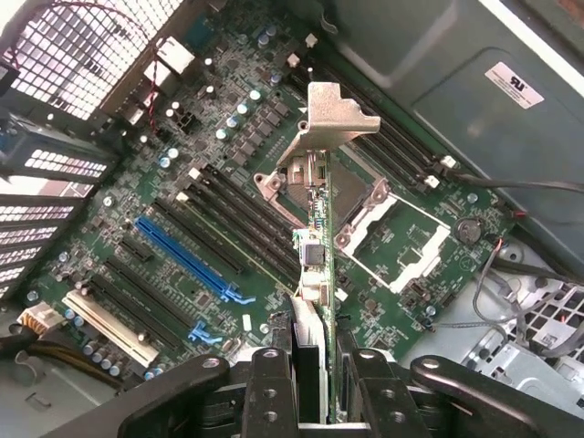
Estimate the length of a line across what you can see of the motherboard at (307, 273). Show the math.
Physical span ≈ 29.2 cm
Edges: (128, 134), (406, 351)
Apparent span = sqrt((406 - 128)^2 + (351 - 134)^2) = 353 px
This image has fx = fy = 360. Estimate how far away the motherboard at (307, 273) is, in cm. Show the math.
Distance from the camera = focal length * physical span / apparent span = 360 * 29.2 / 353 = 29.8 cm
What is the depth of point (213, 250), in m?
0.29
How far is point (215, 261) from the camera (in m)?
0.29
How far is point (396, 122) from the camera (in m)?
0.29
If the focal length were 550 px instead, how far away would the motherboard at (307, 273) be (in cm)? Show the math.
Distance from the camera = focal length * physical span / apparent span = 550 * 29.2 / 353 = 45.5 cm
